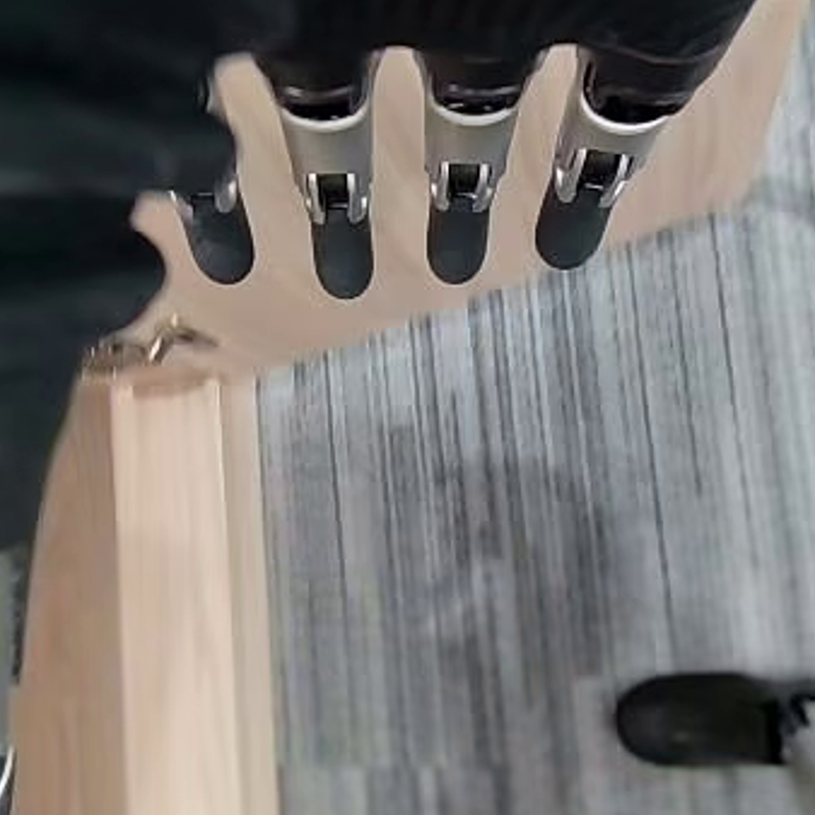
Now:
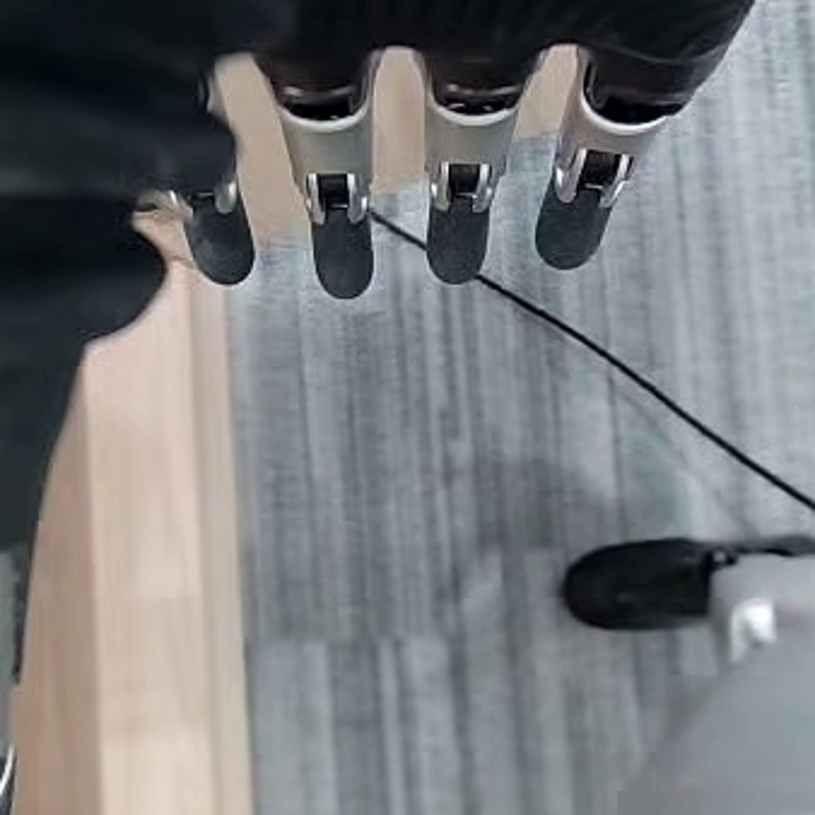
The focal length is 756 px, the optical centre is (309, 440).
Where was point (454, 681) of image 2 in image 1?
[500, 814]
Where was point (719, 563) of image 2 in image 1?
[787, 711]
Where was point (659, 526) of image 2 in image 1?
[712, 658]
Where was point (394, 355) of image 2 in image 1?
[431, 471]
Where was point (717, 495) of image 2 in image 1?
[772, 628]
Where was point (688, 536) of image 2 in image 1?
[743, 670]
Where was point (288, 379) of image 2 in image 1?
[321, 492]
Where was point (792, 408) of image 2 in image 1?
out of view
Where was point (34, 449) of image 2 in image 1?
on the gripper
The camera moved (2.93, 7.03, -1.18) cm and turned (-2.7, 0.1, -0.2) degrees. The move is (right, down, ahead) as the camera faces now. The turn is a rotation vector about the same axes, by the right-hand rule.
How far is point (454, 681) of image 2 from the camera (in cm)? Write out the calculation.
In image 1: (500, 814)
Lens distortion: small
With the camera's turn undone = (500, 814) rotated by (2.7, -0.1, 0.2) degrees = (493, 771)
Shift in y = 771 - 681 = 90 px
Pixels from centre = 771 - 440 = 331 px
Depth = (focal length * move down - pixels from centre * move ahead) / shift = (756 * 7.03 - 331 * (-1.18)) / 90 = (5314.68 - (-390.58)) / 90 = 5705.26 / 90 = 63.4 cm
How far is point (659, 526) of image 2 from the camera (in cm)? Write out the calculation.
In image 1: (712, 658)
Lens distortion: small
With the camera's turn undone = (712, 658) rotated by (2.7, -0.1, 0.2) degrees = (705, 621)
Shift in y = 621 - 526 = 95 px
Pixels from centre = 621 - 440 = 181 px
Depth = (focal length * move down - pixels from centre * move ahead) / shift = (756 * 7.03 - 181 * (-1.18)) / 95 = (5314.68 - (-213.58)) / 95 = 5528.26 / 95 = 58.2 cm
